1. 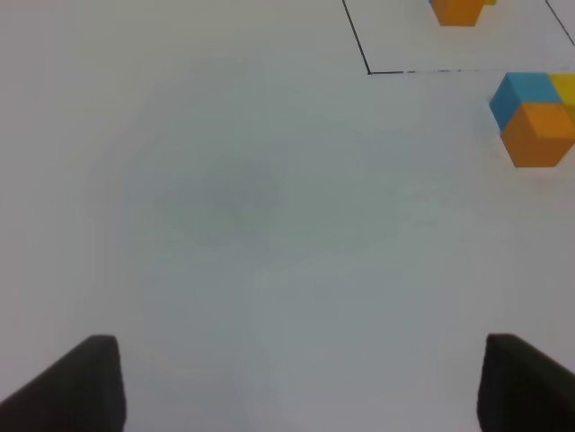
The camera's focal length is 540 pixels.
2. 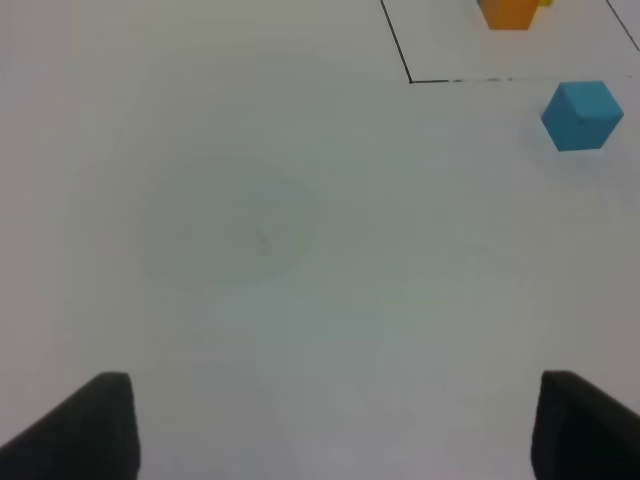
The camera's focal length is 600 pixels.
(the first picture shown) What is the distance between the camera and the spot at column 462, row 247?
0.42 m.
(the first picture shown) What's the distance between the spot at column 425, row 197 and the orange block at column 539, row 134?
0.11 m.
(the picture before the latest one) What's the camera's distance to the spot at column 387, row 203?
0.44 m.
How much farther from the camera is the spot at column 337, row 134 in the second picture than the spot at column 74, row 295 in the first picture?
0.12 m.
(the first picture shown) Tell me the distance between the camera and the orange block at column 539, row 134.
0.45 m.
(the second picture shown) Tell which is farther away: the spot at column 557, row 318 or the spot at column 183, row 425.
The spot at column 557, row 318.
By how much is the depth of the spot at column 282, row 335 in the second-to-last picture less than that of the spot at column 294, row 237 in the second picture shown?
0.06 m.
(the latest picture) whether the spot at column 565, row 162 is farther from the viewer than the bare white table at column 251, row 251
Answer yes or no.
Yes.
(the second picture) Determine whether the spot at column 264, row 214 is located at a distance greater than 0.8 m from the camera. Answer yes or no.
No.
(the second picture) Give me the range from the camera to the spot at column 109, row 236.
0.40 m.
